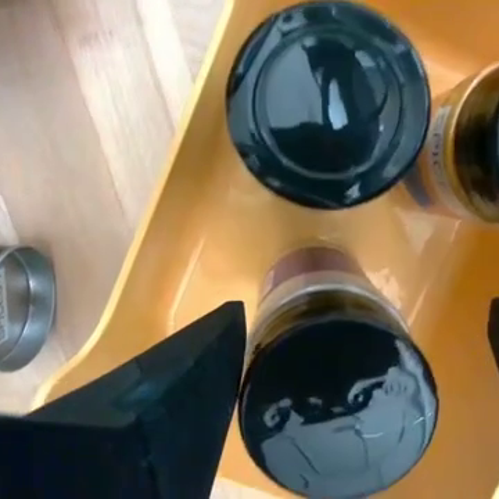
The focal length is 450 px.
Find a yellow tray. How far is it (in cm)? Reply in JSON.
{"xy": [442, 264], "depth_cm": 21.2}
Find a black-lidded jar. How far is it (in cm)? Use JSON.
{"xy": [326, 88], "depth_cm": 9.6}
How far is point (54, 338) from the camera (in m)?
0.206
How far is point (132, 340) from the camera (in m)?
0.181
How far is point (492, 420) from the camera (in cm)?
15.1
